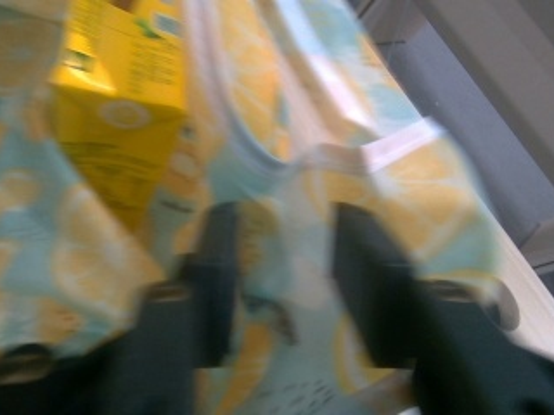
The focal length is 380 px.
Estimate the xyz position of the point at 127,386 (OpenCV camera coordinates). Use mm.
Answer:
(-19, 22, 45)

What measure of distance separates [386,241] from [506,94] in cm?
164.8

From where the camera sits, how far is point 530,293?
37.3cm

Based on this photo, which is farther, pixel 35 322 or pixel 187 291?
pixel 35 322

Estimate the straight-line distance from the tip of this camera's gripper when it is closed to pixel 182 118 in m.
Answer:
0.05

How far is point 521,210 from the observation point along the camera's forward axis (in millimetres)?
1914

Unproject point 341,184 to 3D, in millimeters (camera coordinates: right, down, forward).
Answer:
(18, -7, 106)

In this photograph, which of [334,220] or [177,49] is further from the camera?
[177,49]

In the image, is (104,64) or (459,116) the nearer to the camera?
(104,64)

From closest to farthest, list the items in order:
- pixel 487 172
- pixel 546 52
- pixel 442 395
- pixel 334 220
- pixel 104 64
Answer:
pixel 442 395
pixel 334 220
pixel 104 64
pixel 546 52
pixel 487 172

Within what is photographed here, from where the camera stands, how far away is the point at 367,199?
0.10 metres

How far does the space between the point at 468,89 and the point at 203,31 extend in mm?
2450

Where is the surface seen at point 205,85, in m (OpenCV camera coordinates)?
(-0.024, -0.041, 0.126)

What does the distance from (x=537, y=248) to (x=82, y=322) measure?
189.0 centimetres

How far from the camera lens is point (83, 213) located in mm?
124

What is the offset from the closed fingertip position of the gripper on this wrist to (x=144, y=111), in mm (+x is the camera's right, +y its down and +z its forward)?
(-45, -39, 11)

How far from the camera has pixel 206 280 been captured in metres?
0.07

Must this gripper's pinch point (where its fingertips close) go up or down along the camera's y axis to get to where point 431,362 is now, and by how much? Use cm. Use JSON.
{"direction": "down", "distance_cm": 1.8}

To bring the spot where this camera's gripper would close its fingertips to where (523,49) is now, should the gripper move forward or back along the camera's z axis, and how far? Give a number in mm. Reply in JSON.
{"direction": "forward", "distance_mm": 1243}

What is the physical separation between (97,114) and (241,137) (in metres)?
0.05

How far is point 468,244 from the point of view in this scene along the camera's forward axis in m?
0.10

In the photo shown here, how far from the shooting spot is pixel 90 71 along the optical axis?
0.11 m

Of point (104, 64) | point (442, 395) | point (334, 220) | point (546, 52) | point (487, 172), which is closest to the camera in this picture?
point (442, 395)

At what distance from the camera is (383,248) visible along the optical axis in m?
0.08

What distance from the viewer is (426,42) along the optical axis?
2.23 m

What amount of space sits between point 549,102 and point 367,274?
1.62 m

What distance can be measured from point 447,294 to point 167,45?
4.45 inches
